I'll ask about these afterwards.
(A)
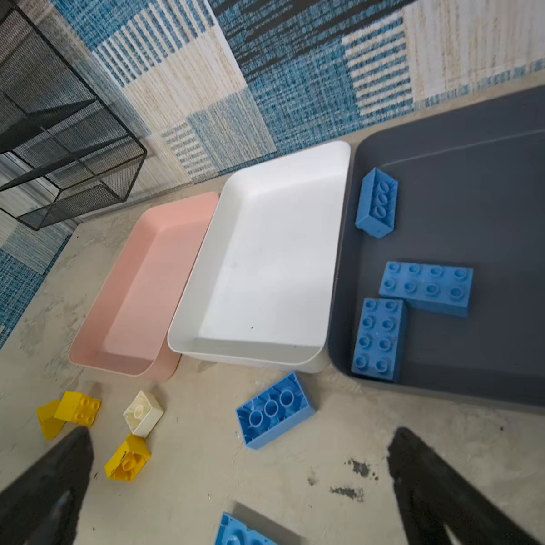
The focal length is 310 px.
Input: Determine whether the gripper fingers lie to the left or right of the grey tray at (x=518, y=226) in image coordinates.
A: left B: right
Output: A: left
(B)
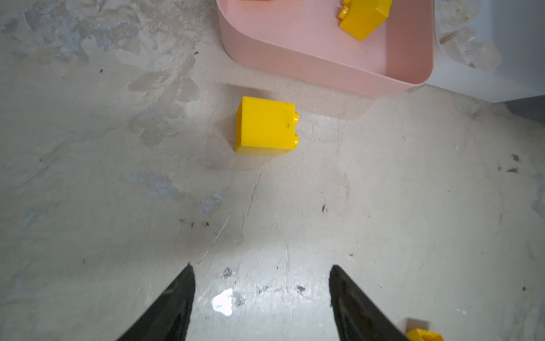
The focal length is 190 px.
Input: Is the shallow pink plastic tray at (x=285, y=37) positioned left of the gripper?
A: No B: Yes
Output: A: No
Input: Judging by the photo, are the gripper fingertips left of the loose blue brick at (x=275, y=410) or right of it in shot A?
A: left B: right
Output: A: left
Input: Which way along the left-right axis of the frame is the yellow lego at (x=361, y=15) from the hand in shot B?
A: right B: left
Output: A: right
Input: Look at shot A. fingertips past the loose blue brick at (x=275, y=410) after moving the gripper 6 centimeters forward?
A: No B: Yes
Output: A: No
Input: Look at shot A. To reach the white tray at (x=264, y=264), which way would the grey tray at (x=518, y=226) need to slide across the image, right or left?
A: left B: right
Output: A: left
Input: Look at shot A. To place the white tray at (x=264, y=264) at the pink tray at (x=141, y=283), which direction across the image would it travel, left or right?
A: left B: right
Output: A: left
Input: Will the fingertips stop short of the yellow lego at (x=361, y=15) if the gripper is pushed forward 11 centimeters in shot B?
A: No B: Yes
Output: B: Yes
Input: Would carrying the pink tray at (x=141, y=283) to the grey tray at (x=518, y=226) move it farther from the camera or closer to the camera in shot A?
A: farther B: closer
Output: B: closer
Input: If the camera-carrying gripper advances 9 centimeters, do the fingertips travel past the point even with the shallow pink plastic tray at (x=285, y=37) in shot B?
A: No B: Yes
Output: A: No
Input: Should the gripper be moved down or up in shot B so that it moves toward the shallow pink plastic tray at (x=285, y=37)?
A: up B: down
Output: A: up
